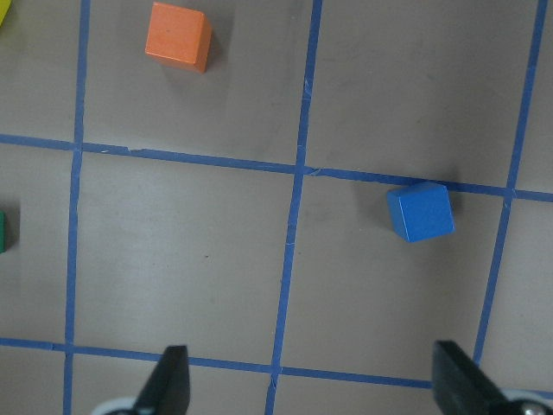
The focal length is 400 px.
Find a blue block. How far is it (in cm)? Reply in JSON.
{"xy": [419, 207], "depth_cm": 39.7}
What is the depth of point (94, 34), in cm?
42.3
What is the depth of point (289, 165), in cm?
44.2
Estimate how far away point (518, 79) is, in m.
0.430
